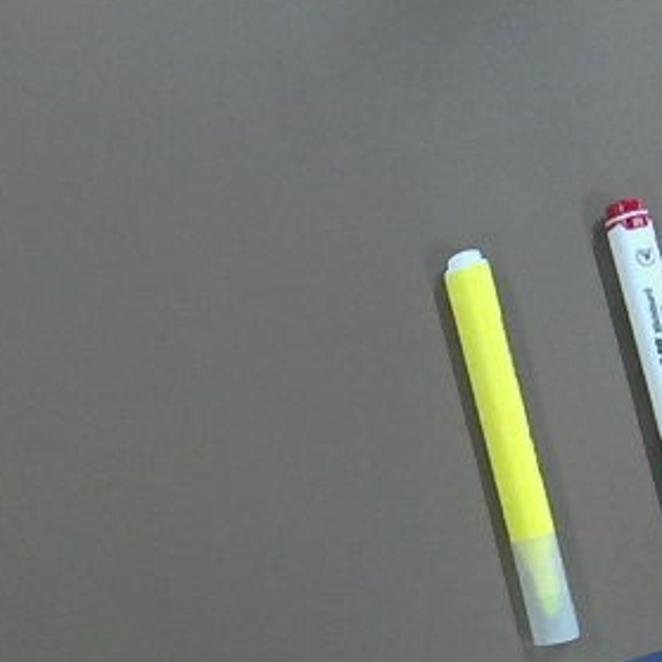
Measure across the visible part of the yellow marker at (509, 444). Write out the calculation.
True size ≈ 13.7 cm
Endpoints: (463, 253), (557, 640)
Apparent size = √((557 − 463)² + (640 − 253)²) = 398 px
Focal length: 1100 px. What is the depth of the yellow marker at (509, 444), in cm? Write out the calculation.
Depth = focal length × true size ÷ apparent size = 1100 × 13.7 ÷ 398 = 37.9 cm
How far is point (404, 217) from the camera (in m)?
0.39
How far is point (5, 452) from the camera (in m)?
0.35
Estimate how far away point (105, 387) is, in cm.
35.7
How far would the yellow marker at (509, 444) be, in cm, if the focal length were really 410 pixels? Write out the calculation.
Depth = focal length × true size ÷ apparent size = 410 × 13.7 ÷ 398 = 14.1 cm
